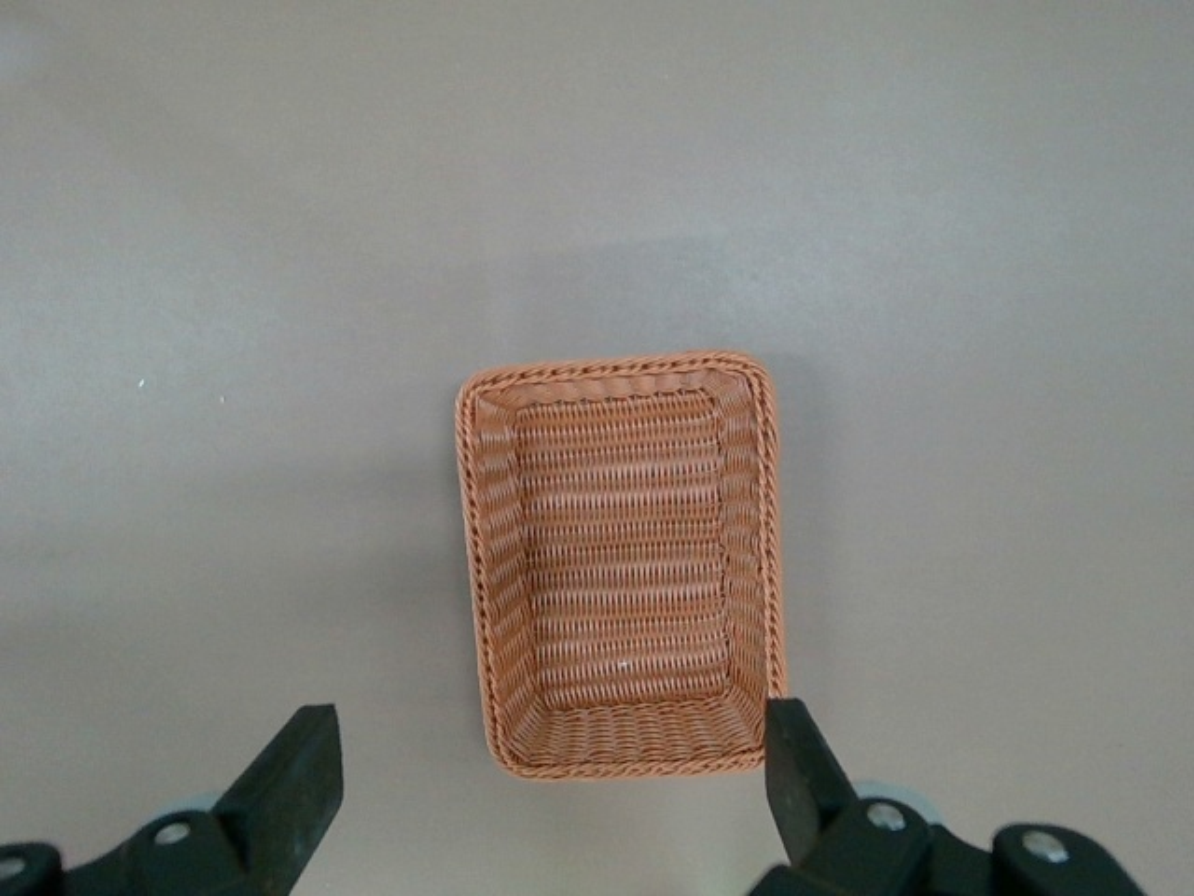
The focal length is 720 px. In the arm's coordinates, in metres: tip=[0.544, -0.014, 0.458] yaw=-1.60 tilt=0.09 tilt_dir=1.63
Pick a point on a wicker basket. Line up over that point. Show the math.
Wicker basket: pixel (620, 476)
Going straight down, the gripper lands at: (628, 457)
Gap right in the image ≈ -0.007 m
Gap up in the image ≈ -0.017 m
Image right, in the arm's axes = (cos(yaw), sin(yaw)) = (cos(-1.60), sin(-1.60)) = (-0.029, -1.000)
Image up, in the arm's axes = (-sin(yaw), cos(yaw)) = (1.000, -0.029)
Move = gap right · image right + gap up · image up = -0.007 · (-0.029, -1.000) + (-0.017) · (1.000, -0.029) = (-0.017, 0.007) m
New position = tip + move = (0.544, -0.014) + (-0.017, 0.007) = (0.527, -0.007) m
Distance to move = √((-0.017)² + 0.007²) = 0.018 m
Lined up to begin with (within 0.02 m)? 0.018 < 0.02, so yes
